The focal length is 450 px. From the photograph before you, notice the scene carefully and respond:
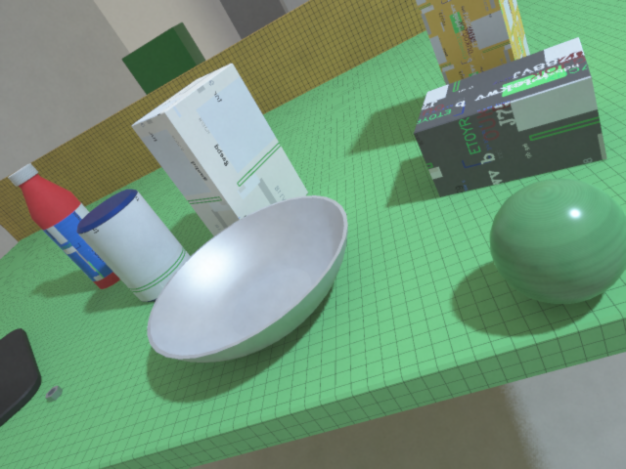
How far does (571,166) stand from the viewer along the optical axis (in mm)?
336

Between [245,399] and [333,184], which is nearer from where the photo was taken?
[245,399]

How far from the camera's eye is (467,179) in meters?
0.370

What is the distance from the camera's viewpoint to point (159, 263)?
482mm

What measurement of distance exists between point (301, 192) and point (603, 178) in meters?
0.303

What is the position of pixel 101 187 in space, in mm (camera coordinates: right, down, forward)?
(-517, -116, 1098)

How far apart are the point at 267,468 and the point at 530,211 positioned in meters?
1.319

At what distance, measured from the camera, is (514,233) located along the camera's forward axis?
8.86 inches

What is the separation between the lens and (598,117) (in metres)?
0.308

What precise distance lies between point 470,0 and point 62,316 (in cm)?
60.7

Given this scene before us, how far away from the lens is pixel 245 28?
2.579 meters

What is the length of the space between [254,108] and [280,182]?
8.3 centimetres

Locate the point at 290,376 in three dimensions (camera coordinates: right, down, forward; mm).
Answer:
(-15, 97, 305)

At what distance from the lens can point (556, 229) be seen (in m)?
0.212

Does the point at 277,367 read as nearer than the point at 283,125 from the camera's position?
Yes

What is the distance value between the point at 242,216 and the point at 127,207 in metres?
0.116

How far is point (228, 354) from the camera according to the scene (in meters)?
0.294

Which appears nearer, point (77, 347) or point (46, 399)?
point (46, 399)

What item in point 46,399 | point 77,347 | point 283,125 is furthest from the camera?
point 283,125

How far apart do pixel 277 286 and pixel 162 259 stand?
15.8 cm

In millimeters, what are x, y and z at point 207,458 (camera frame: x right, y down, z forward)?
(-74, 157, 315)

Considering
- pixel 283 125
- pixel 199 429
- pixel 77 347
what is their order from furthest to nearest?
pixel 283 125 > pixel 77 347 > pixel 199 429

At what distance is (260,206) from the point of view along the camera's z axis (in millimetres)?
479
